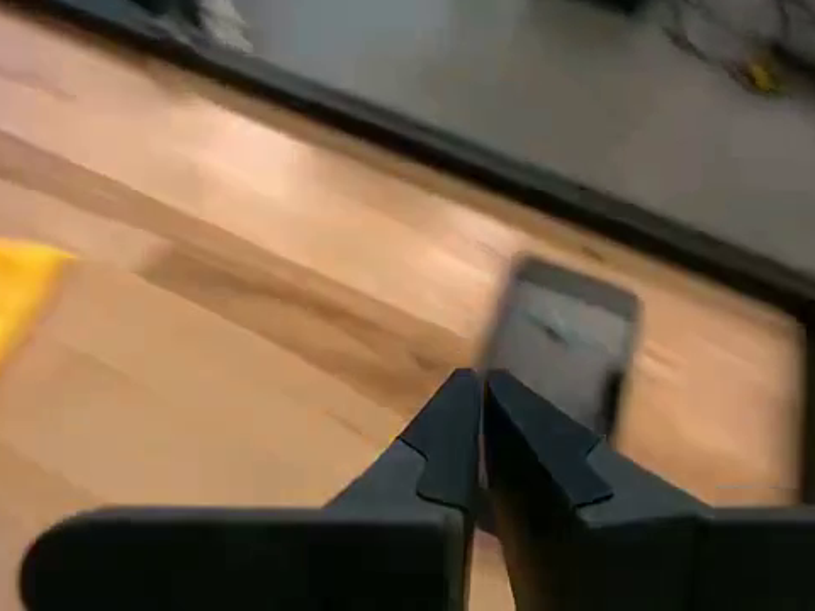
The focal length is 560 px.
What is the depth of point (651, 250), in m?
0.33
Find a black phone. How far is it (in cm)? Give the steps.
Location: (567, 347)
Edge pixels: (493, 319), (627, 366)
Span in pixels = √((627 − 493)² + (366 − 319)²) = 142 px
Physical span ≈ 7.3 cm
Depth = focal length × physical span ÷ span in pixels = 560 × 7.3 ÷ 142 = 28.8 cm
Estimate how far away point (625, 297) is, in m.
0.31
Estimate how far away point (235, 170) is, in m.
0.32
